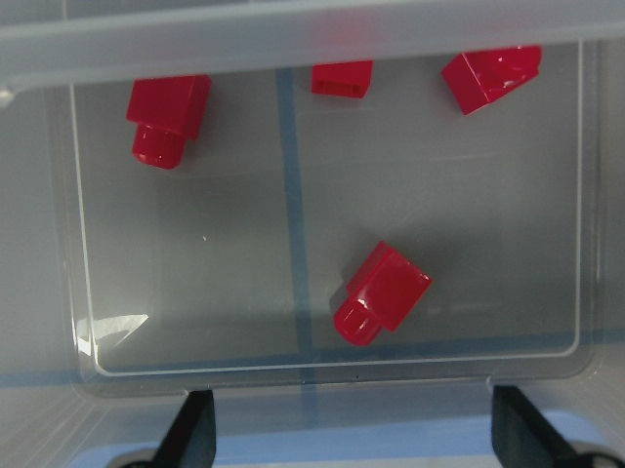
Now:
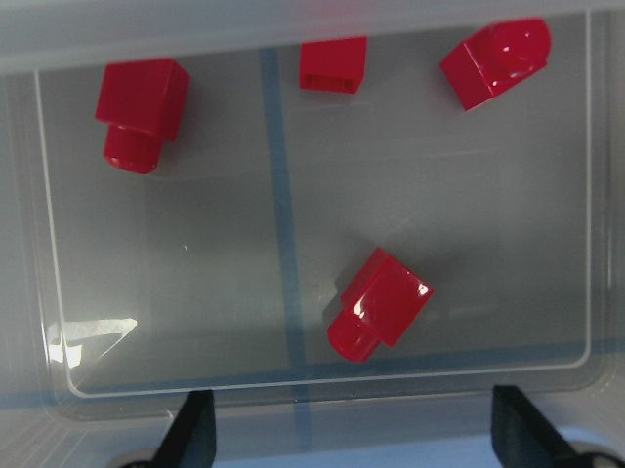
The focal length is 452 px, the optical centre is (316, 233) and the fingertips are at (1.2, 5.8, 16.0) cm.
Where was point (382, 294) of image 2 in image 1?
[385, 282]
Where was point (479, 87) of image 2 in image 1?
[476, 93]
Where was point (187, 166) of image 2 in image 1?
[207, 163]
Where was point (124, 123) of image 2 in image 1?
[152, 123]
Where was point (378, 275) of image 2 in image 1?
[381, 265]
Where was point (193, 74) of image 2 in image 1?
[215, 80]
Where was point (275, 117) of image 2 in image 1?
[289, 120]
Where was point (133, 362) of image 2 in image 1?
[153, 345]
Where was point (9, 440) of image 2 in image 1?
[39, 414]
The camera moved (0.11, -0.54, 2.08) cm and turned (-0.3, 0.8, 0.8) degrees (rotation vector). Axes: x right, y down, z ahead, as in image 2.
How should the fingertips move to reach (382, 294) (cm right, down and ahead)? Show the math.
Match in image 1: (385, 282)
Lens distortion: small
Corrected for the turn = (385, 282) rotated by (0.3, -0.8, -0.8) degrees = (379, 279)
Shift in y = 279 − 294 = -15 px
Pixels from centre = 279 − 233 = 46 px
Depth = (focal length × move down − pixels from centre × move ahead) / shift = (452 × (-0.54) − 46 × 2.08) / (-15) = (-244.08 − 95.68) / (-15) = -339.76 / (-15) = 22.7 cm
Right of the camera = (x − centre x) × depth / focal length = (382 − 316) × 22.7 / 452 = 3.3 cm
Down from the camera = (y − centre y) × depth / focal length = (294 − 233) × 22.7 / 452 = 3.1 cm
Offset = (right, down, depth) − fingertips = (3.3, 3.1, 22.7) − (1.2, 5.8, 16.0) = (2.1, -2.7, 6.7) cm
Would the fingertips close on that exact spot? no
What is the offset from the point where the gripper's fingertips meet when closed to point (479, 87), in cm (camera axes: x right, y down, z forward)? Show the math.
Match in image 1: (476, 93)
Lens distortion: small
Corrected for the turn = (476, 93) rotated by (0.3, -0.8, -0.8) degrees = (467, 89)
Shift in x = 467 − 479 = -12 px
Pixels from centre = 467 − 316 = 151 px
Depth = (focal length × move right − pixels from centre × move ahead) / shift = (452 × 0.11 − 151 × 2.08) / (-12) = (49.72 − 314.08) / (-12) = -264.36 / (-12) = 22.0 cm
Right of the camera = (x − centre x) × depth / focal length = (479 − 316) × 22.0 / 452 = 7.9 cm
Down from the camera = (y − centre y) × depth / focal length = (87 − 233) × 22.0 / 452 = -7.1 cm
Offset = (right, down, depth) − fingertips = (7.9, -7.1, 22.0) − (1.2, 5.8, 16.0) = (6.7, -12.9, 6.0) cm
Would the fingertips close on that exact spot? no
